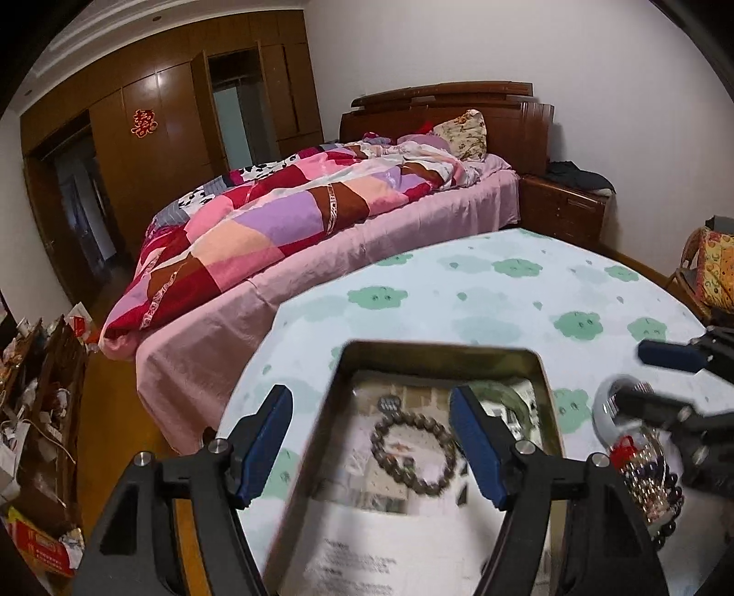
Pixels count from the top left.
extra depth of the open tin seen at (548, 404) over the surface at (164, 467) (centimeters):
9.1
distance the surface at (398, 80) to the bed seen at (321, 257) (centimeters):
220.7
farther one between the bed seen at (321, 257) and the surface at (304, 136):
surface at (304, 136)
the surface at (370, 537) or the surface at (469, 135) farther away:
surface at (469, 135)
